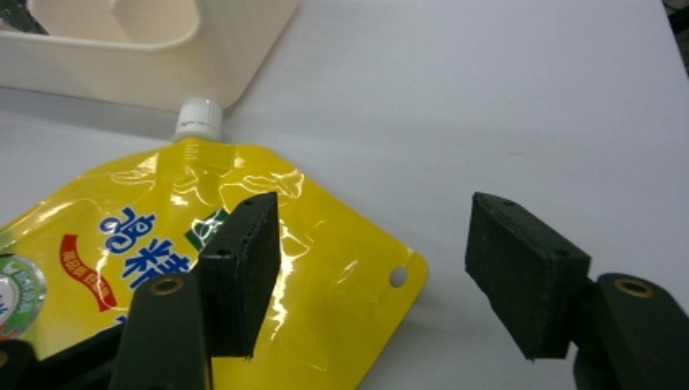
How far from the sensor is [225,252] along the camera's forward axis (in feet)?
0.231

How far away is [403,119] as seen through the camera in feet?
0.584

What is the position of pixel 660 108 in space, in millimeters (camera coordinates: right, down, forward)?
(149, -41, 165)

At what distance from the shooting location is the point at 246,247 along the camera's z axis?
72mm

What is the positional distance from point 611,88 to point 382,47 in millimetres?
122

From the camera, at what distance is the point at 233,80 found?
0.585 ft

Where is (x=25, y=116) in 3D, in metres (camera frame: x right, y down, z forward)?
(-0.194, -0.048, 0.213)

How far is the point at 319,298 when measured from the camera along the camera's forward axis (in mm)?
122

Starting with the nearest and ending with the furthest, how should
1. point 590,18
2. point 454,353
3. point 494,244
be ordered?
point 494,244 < point 454,353 < point 590,18

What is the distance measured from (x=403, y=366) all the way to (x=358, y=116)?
11.8cm

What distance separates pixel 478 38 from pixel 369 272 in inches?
6.42

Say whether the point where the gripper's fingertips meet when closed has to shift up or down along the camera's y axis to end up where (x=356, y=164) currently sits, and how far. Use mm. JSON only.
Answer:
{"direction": "up", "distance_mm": 20}

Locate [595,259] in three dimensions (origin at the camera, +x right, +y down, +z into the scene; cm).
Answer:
(9.3, 2.4, 13.0)

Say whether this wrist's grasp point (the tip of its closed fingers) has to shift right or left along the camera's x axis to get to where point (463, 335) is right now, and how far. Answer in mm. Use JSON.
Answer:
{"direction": "right", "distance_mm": 32}

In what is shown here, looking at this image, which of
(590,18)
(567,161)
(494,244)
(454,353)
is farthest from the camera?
(590,18)

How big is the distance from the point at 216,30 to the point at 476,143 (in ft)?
0.421

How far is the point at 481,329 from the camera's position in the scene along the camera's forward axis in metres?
0.121

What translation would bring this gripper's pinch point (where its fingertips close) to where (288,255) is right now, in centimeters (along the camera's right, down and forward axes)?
(-3.0, 1.7, 2.3)

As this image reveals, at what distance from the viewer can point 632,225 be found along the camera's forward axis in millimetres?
136

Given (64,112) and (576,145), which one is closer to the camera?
(576,145)

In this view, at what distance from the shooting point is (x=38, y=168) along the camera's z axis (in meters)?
0.187

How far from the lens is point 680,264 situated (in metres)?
0.126

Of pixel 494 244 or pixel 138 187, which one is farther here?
pixel 138 187

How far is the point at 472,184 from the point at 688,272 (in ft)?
0.259

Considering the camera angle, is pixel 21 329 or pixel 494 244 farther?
pixel 21 329

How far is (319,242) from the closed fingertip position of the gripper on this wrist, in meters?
0.031

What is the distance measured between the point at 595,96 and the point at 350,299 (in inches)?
6.22
